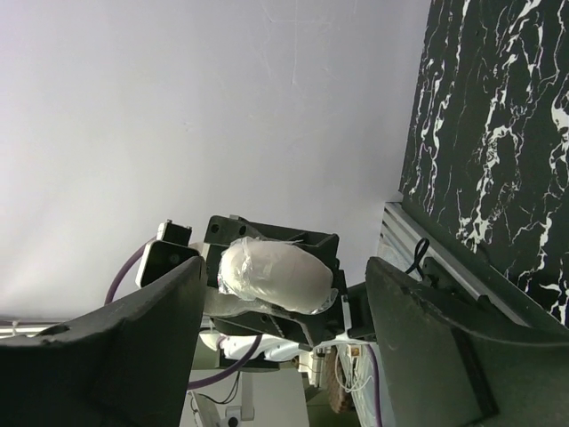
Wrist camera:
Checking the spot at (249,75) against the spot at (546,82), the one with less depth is the spot at (546,82).
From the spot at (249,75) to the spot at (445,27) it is 321 mm.
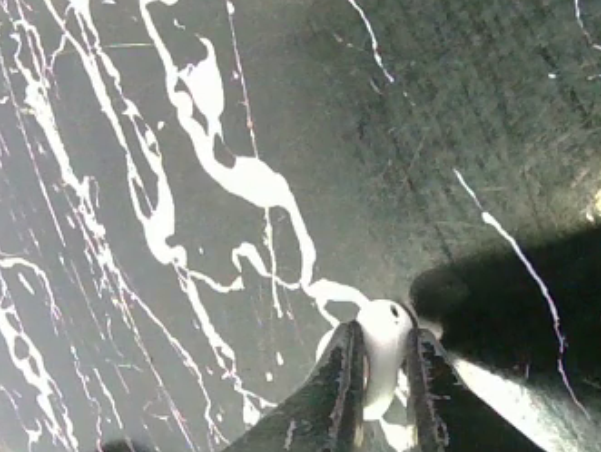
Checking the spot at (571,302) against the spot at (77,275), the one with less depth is the spot at (571,302).
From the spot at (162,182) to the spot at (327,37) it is 75 mm.
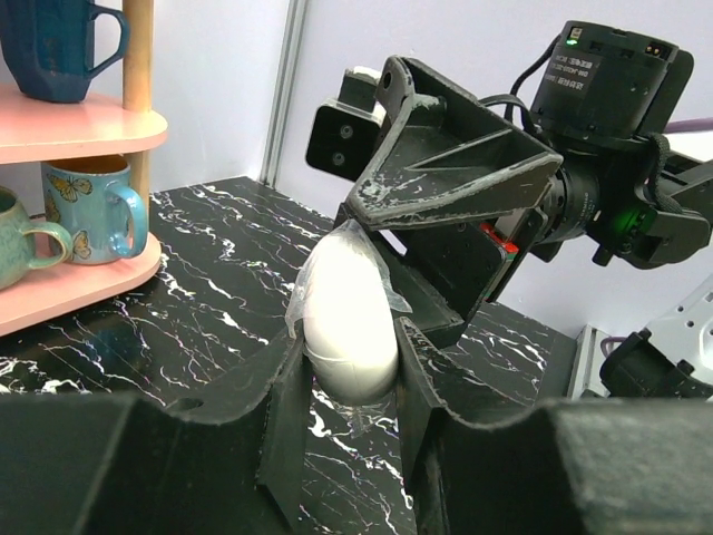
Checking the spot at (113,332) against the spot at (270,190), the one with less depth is the spot at (113,332).
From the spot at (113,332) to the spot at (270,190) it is 529 mm.
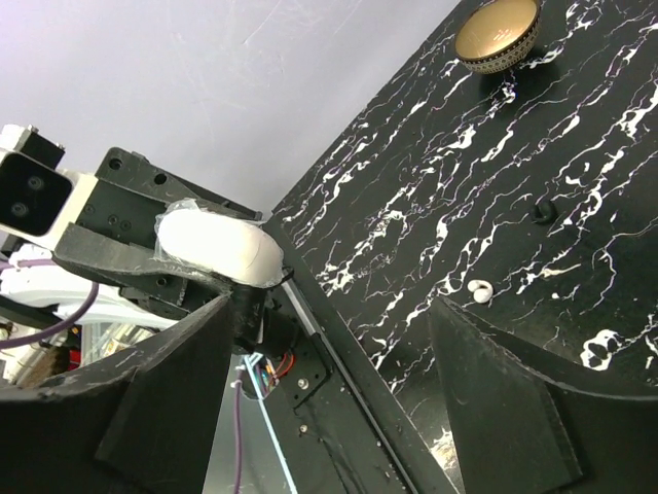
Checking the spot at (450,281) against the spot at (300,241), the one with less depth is the spot at (450,281).
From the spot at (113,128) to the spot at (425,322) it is 545 mm.
